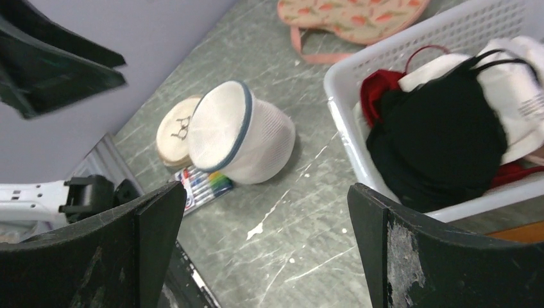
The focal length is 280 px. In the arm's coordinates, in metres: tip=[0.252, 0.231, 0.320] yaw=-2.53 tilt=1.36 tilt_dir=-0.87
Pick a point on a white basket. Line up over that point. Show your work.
White basket: pixel (480, 20)
Going straight down, the gripper lands at: (353, 254)
Gap right in the picture ≈ 0.225 m
Gap up in the picture ≈ 0.293 m
Picture right, in the arm's axes = (cos(yaw), sin(yaw)) = (cos(-2.53), sin(-2.53)) = (-0.819, -0.574)
Picture up, in the arm's axes = (-sin(yaw), cos(yaw)) = (0.574, -0.819)
Move = gap right × picture right + gap up × picture up = 0.225 × (-0.819, -0.574) + 0.293 × (0.574, -0.819) = (-0.016, -0.369) m
New position = tip + move = (0.252, 0.231) + (-0.016, -0.369) = (0.236, -0.138) m
Length of the move = √((-0.016)² + (-0.369)²) = 0.369 m
Lined up already (within 0.02 m)? 0.369 ≥ 0.02, so no
